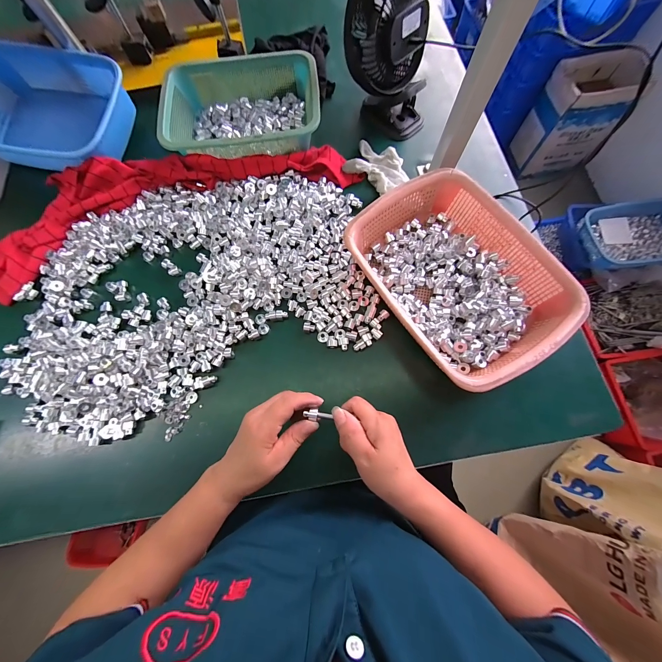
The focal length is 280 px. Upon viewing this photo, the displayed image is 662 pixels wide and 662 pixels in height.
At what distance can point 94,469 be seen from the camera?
1.235ft

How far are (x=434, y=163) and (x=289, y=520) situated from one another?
1.774ft

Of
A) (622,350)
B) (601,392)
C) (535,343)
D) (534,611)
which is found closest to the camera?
(534,611)

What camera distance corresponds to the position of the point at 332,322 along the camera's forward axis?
42.3cm

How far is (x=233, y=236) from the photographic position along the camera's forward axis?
1.536 ft

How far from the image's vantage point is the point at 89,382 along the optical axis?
39.2cm

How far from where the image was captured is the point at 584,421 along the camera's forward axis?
0.39 meters

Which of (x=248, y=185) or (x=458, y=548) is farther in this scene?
(x=248, y=185)

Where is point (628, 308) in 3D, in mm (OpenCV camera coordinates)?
(1044, -79, 975)

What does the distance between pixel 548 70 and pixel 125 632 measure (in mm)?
1741

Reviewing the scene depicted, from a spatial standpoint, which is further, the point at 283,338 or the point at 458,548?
the point at 283,338

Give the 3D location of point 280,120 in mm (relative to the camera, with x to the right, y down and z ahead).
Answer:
(-96, -398, 525)

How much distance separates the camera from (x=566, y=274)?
1.183 feet

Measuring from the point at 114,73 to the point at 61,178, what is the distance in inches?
8.17

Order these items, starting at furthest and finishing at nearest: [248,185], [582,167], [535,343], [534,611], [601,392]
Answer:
1. [582,167]
2. [248,185]
3. [601,392]
4. [535,343]
5. [534,611]

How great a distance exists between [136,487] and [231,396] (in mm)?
163

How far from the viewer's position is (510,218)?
38.8cm

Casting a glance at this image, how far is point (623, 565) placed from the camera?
0.55 m

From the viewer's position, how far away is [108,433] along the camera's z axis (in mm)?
384

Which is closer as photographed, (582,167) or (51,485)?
(51,485)

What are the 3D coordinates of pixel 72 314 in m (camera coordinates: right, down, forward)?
(-0.410, -0.026, 0.441)

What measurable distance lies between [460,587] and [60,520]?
0.48m

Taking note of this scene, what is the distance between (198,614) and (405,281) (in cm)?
41.4
